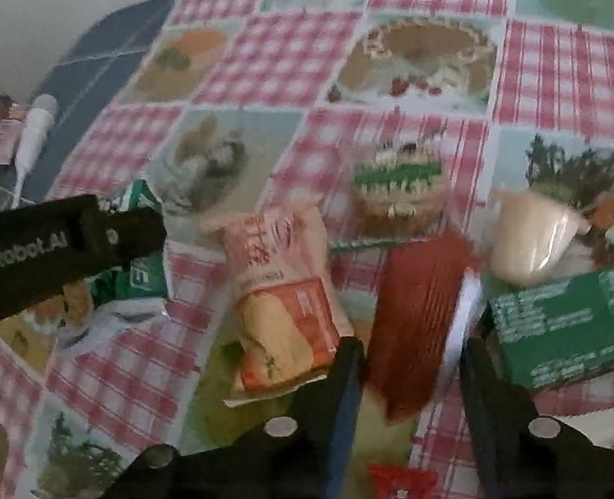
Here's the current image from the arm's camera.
the point at x=266, y=136 distance from viewpoint:
28.3 centimetres.
the point at x=550, y=329 distance from viewpoint:
14.1 centimetres.
the point at x=124, y=391 distance from viewpoint:
22.0 centimetres.
the point at x=230, y=47 distance from viewpoint:
36.1 centimetres.
the point at x=258, y=188 distance from viewpoint:
26.0 centimetres.
the point at x=77, y=416 distance from viewpoint:
22.3 centimetres.
viewer distance to the point at x=412, y=51:
28.3 centimetres.
